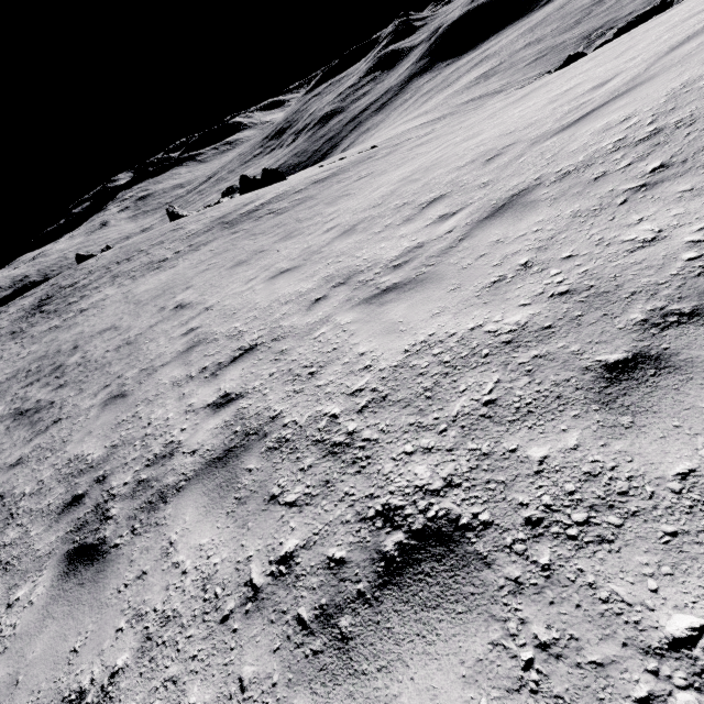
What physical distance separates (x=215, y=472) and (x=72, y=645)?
4.81ft

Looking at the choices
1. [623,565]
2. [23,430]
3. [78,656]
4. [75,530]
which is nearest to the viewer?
[623,565]

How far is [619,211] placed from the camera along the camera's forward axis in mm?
2816

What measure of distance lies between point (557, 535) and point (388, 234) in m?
5.41

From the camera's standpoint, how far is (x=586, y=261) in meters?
2.57

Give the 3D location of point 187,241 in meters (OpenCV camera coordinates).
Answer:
(-10.48, -7.04, 22.42)

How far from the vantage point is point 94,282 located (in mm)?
28359

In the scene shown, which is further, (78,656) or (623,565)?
(78,656)

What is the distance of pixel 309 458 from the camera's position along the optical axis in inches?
104

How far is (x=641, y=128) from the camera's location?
3594 mm

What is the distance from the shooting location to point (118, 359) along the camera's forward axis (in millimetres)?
9336

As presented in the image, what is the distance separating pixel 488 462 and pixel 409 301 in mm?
2178

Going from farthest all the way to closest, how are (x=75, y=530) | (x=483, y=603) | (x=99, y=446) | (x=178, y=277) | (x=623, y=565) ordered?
1. (x=178, y=277)
2. (x=99, y=446)
3. (x=75, y=530)
4. (x=483, y=603)
5. (x=623, y=565)

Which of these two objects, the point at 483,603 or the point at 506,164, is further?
the point at 506,164

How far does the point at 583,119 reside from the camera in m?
5.04

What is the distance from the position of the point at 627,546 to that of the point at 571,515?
0.65 feet

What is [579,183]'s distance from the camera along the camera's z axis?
3.55 m

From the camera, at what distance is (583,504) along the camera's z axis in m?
1.46

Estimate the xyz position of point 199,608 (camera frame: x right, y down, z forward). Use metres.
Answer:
(-0.95, 1.60, 2.19)

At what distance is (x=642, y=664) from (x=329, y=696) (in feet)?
3.82

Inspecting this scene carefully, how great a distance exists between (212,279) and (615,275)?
11.0m

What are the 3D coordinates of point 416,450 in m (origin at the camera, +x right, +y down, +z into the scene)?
(0.39, 0.60, 2.14)

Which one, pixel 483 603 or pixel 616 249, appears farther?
pixel 616 249
